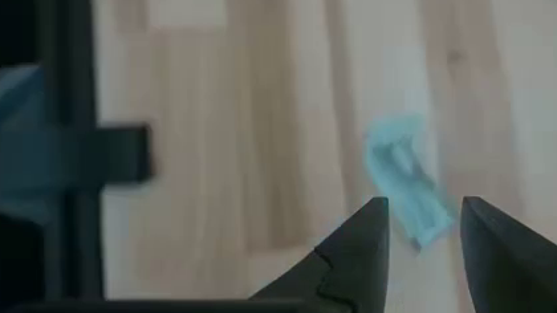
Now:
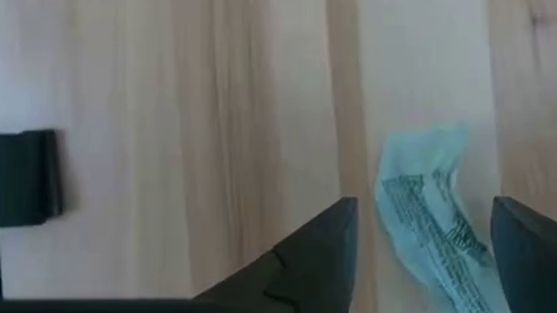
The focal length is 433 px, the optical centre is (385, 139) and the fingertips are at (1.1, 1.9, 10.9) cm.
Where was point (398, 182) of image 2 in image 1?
[379, 148]
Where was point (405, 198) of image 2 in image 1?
[384, 157]
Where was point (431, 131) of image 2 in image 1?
[396, 118]
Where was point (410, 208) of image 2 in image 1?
[387, 163]
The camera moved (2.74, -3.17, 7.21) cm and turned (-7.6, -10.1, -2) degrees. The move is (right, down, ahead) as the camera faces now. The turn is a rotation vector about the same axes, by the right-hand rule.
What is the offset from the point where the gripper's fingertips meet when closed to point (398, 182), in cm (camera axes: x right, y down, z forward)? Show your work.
Same point in image 1: (379, 148)
Lens distortion: small
Without the rotation = (379, 148) rotated by (7.6, 10.1, 2) degrees = (457, 91)
Disparity in y = 91 - 182 = -91 px
Pixels from centre = 91 - 139 = -48 px
Depth = (focal length · move down - pixels from centre · move ahead) / disparity = (433 · (-3.17) - (-48) · 7.21) / (-91) = (-1372.61 - (-346.08)) / (-91) = -1026.53 / (-91) = 11.3 cm
Right of the camera = (x - centre x) · depth / focal length = (398 - 385) · 11.3 / 433 = 0.3 cm
Down from the camera = (y - centre y) · depth / focal length = (182 - 139) · 11.3 / 433 = 1.1 cm
Offset = (right, down, depth) - fingertips = (0.3, 1.1, 11.3) - (1.1, 1.9, 10.9) = (-0.8, -0.8, 0.4) cm
Would the fingertips close on that exact spot? maybe
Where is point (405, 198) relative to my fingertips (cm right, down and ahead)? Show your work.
Same point in image 1: (384, 157)
Lens distortion: small
Without the rotation = (384, 157) rotated by (7.6, 10.1, 2) degrees = (462, 100)
Disparity in y = 100 - 198 = -98 px
Pixels from centre = 100 - 139 = -39 px
Depth = (focal length · move down - pixels from centre · move ahead) / disparity = (433 · (-3.17) - (-39) · 7.21) / (-98) = (-1372.61 - (-281.19)) / (-98) = -1091.42 / (-98) = 11.1 cm
Right of the camera = (x - centre x) · depth / focal length = (405 - 385) · 11.1 / 433 = 0.5 cm
Down from the camera = (y - centre y) · depth / focal length = (198 - 139) · 11.1 / 433 = 1.5 cm
Offset = (right, down, depth) - fingertips = (0.5, 1.5, 11.1) - (1.1, 1.9, 10.9) = (-0.6, -0.4, 0.2) cm
Would the fingertips close on that exact spot? yes
